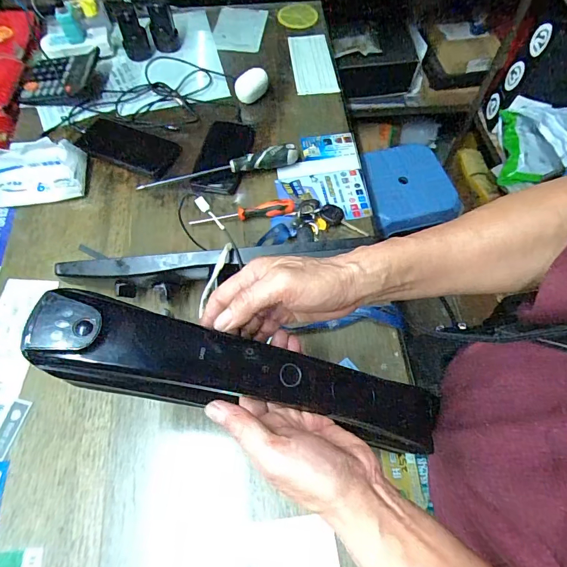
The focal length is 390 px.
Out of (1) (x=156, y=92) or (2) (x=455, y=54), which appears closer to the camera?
(1) (x=156, y=92)

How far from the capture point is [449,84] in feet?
3.569

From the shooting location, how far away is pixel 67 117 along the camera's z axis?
742 millimetres

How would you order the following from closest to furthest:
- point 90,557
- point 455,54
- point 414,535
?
point 414,535, point 90,557, point 455,54

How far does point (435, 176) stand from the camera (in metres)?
1.099

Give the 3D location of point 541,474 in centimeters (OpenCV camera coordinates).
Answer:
(15.5, 11.4, 23.4)

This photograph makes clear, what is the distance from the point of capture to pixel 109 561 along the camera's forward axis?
0.417 metres

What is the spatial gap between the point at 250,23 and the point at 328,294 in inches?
31.60

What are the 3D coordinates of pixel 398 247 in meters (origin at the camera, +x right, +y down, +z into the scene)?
(0.092, -0.029, 0.314)

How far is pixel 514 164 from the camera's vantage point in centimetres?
103.3

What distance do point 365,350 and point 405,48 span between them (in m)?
0.968

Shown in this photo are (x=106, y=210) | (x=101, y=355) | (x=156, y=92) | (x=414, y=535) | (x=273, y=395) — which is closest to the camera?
(x=414, y=535)

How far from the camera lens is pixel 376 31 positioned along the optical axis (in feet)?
3.342

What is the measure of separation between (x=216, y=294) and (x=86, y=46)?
74.6 centimetres

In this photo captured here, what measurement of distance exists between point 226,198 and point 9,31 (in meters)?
0.699

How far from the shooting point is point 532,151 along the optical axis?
102.2 centimetres

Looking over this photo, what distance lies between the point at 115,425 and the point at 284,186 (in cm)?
42.1

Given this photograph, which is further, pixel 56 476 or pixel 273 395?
pixel 56 476

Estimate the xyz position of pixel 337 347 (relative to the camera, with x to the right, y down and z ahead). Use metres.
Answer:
(0.069, 0.082, 0.503)

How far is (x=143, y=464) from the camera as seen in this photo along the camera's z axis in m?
0.450

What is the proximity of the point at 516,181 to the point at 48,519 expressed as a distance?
1.193m

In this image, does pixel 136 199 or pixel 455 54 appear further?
pixel 455 54

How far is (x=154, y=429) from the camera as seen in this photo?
462mm
